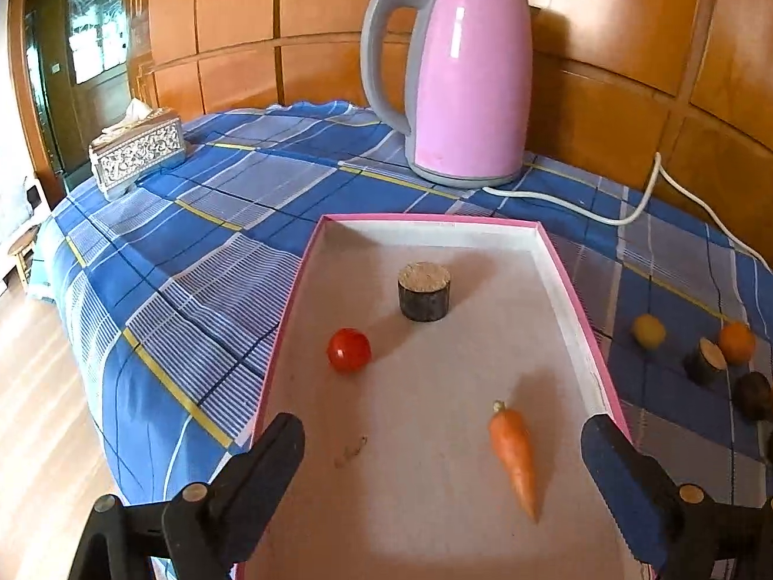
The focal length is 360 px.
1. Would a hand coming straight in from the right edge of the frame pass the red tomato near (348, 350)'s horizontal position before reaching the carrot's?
no
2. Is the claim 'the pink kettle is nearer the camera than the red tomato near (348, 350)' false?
yes
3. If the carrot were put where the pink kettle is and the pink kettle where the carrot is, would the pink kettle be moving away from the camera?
no
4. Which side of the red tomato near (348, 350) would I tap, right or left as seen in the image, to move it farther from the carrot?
right
